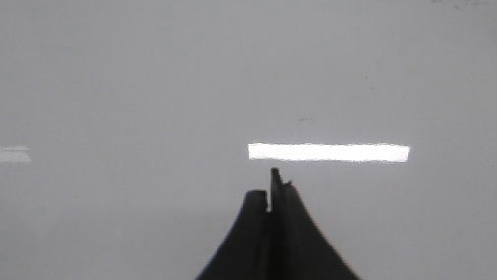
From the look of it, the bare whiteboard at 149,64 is 0.354 m from the camera.
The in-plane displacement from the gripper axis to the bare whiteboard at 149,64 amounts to 0.089 m to the left and 0.034 m down.
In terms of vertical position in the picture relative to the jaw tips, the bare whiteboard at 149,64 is further up.
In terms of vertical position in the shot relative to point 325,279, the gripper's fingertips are further up.
